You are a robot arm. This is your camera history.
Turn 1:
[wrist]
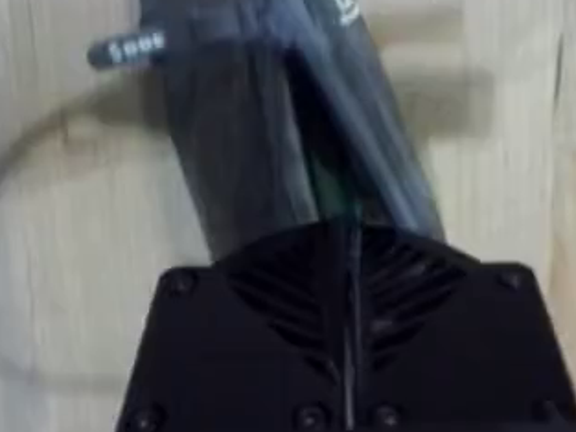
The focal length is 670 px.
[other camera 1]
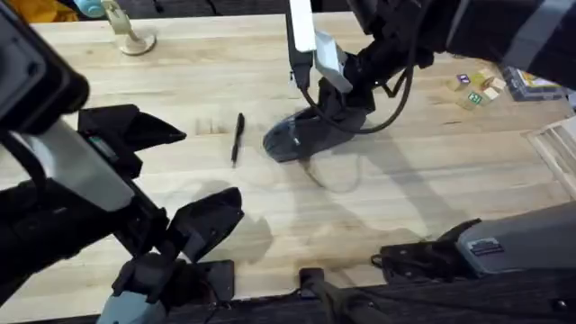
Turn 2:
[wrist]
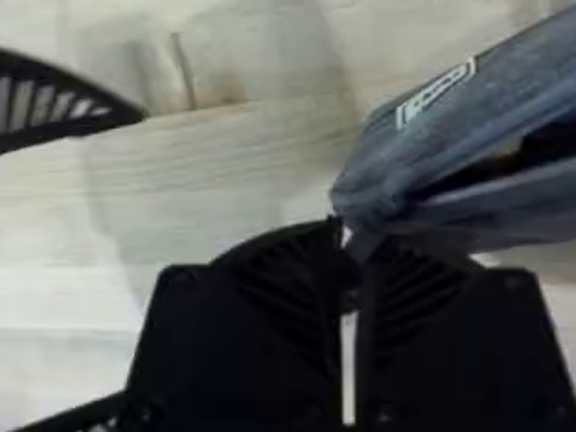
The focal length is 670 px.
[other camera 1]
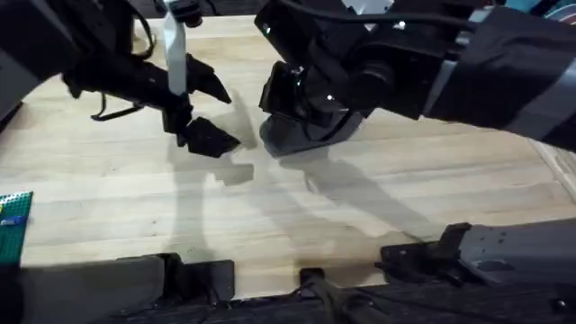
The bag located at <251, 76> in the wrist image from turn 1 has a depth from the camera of 209 mm.
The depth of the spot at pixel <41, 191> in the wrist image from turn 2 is 477 mm.
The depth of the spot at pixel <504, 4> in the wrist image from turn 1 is 280 mm.
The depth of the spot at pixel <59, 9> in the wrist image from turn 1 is 271 mm.
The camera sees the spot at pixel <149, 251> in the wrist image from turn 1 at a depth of 298 mm.
